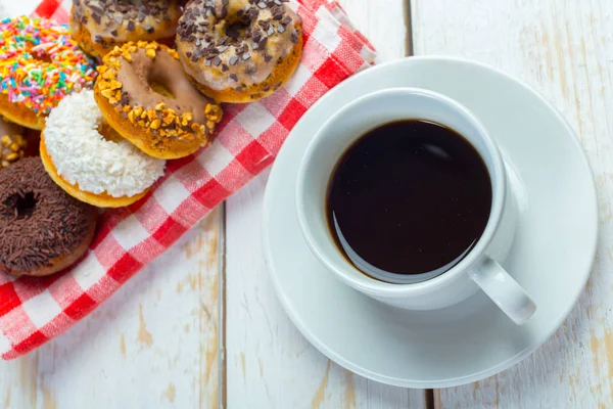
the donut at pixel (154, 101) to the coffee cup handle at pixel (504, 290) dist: 20cm
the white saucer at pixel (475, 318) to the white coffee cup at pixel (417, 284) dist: 6cm
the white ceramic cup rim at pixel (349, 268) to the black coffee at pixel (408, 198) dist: 4cm
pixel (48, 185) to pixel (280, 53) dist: 14cm
